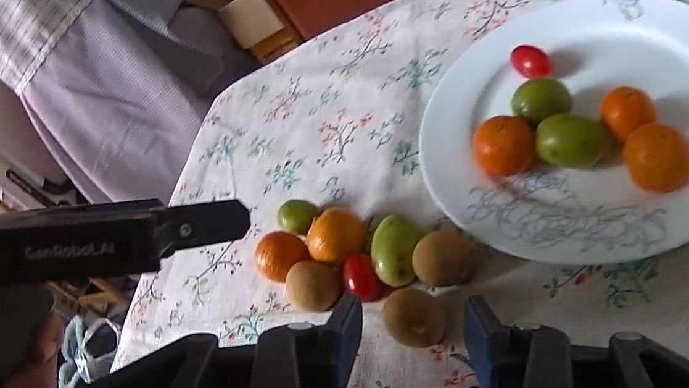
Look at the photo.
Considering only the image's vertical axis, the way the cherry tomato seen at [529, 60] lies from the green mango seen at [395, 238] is up.
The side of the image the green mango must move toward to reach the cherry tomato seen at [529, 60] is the right.
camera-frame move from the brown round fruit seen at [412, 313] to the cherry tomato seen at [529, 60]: 69 mm right, 130 mm up and 62 mm forward
